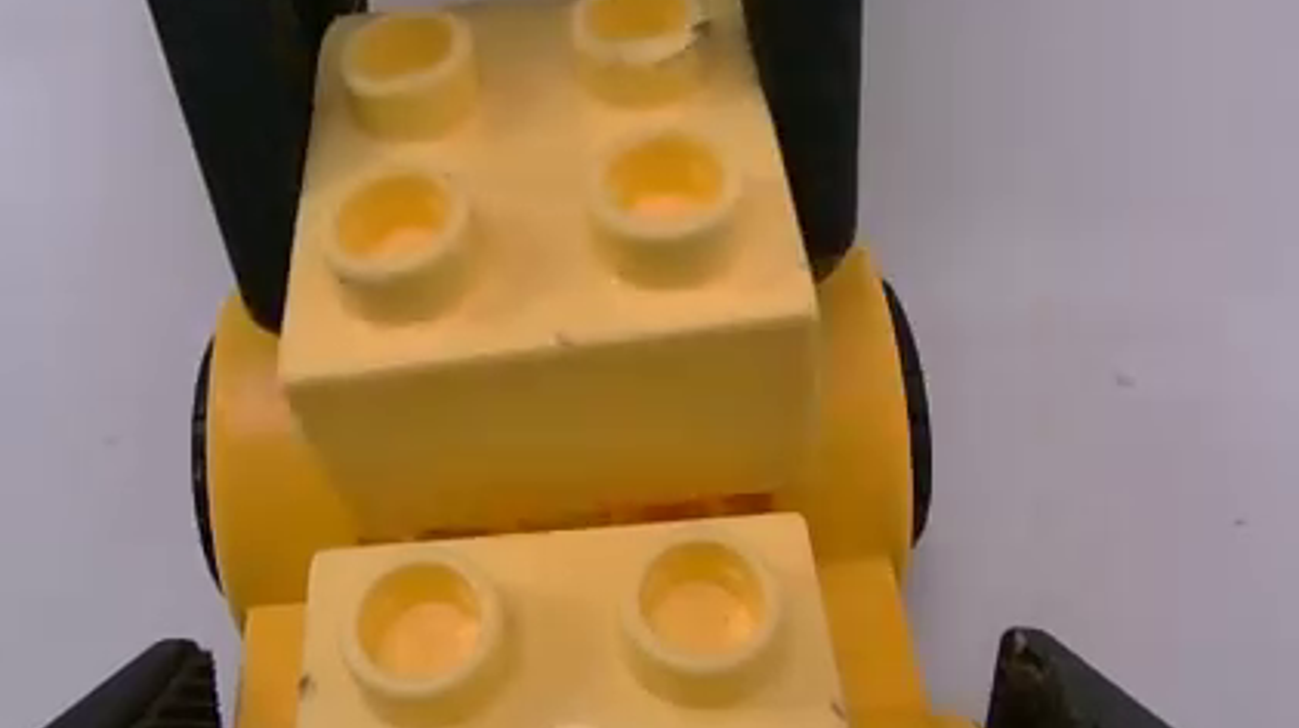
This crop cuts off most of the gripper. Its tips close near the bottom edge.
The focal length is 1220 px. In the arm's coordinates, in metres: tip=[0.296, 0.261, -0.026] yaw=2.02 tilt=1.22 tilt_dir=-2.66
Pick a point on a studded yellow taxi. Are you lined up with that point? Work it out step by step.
Studded yellow taxi: pixel (563, 436)
Spot straight below the gripper: (598, 704)
Gap right in the image ≈ -0.001 m
Gap up in the image ≈ 0.006 m
Image right, in the arm's axes = (cos(yaw), sin(yaw)) = (cos(2.02), sin(2.02)) = (-0.434, 0.901)
Image up, in the arm's axes = (-sin(yaw), cos(yaw)) = (-0.901, -0.434)
Move = gap right × image right + gap up × image up = -0.001 × (-0.434, 0.901) + 0.006 × (-0.901, -0.434) = (-0.005, -0.004) m
Target = tip + move = (0.296, 0.261) + (-0.005, -0.004) = (0.291, 0.257) m
Length of the move = √((-0.005)² + (-0.004)²) = 0.006 m
Lined up (within 0.02 m)? 0.006 < 0.02, so yes
